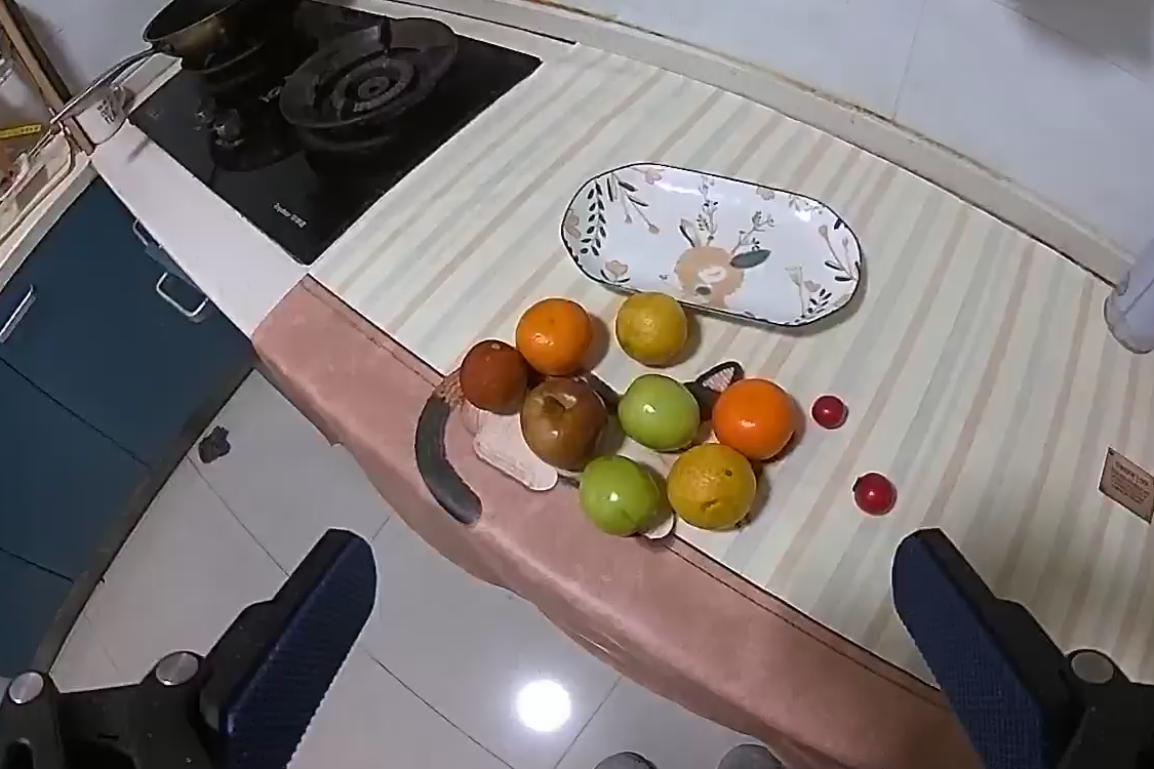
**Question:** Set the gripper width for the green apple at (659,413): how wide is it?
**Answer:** 6.1 centimeters

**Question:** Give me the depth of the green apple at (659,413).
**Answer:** 45.9 centimeters

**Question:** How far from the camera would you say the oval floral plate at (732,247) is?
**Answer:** 58.5 centimeters

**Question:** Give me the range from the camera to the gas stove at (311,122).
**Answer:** 66.8 centimeters

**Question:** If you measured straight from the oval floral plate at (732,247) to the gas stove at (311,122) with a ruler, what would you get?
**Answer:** 53.0 centimeters

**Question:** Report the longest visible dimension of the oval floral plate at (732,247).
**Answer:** 28.2 centimeters

